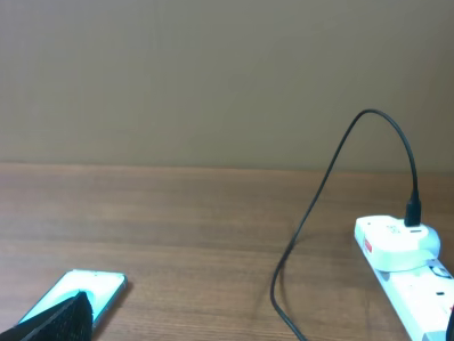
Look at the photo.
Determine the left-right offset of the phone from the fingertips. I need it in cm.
16.7 cm left
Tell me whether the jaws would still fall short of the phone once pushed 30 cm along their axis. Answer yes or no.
no
